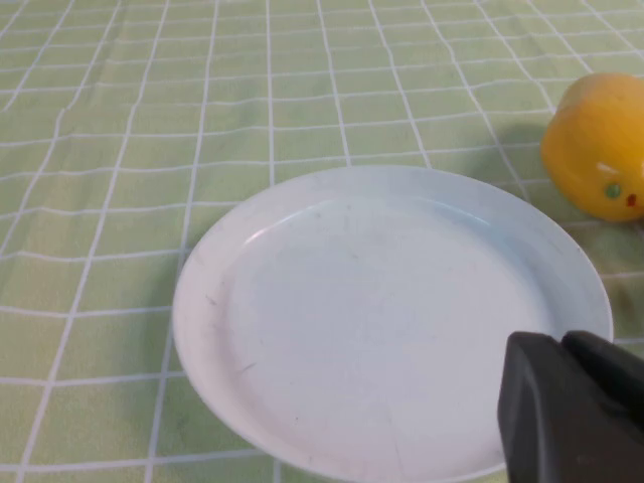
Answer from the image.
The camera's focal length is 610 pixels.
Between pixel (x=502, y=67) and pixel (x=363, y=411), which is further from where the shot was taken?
Pixel (x=502, y=67)
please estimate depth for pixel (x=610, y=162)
29.1 centimeters
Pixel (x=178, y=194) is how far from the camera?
36.5 centimeters
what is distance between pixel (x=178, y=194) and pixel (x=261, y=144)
7.1 centimeters
